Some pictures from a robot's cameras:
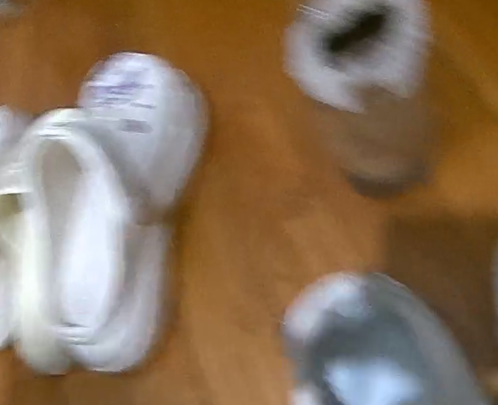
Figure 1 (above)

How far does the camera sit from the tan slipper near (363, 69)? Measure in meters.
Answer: About 0.272 metres
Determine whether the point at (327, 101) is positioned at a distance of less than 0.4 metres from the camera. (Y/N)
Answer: Y
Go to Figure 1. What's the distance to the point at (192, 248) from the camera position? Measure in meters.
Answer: About 0.385 metres
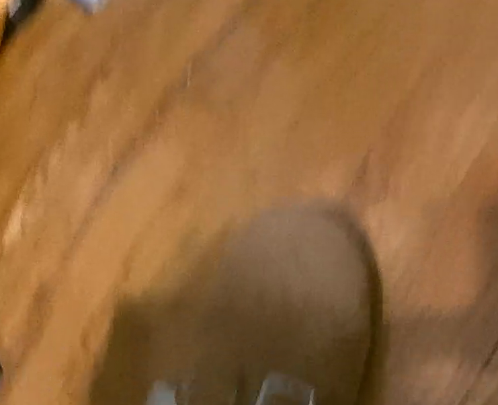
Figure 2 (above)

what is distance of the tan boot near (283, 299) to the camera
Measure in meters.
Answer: About 0.316 metres
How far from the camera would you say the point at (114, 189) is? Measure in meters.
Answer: About 0.431 metres
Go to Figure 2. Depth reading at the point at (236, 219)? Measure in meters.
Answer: About 0.357 metres
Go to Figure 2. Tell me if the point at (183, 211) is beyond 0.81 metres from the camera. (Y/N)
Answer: N
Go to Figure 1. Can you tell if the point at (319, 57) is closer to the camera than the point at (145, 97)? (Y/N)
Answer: Y
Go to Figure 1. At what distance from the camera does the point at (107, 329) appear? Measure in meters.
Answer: About 0.321 metres
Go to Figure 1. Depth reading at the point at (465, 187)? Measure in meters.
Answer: About 0.311 metres
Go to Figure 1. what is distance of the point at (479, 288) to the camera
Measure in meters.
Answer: About 0.278 metres
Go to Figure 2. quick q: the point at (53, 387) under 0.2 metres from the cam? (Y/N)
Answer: N
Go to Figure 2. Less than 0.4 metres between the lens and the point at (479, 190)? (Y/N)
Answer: Y
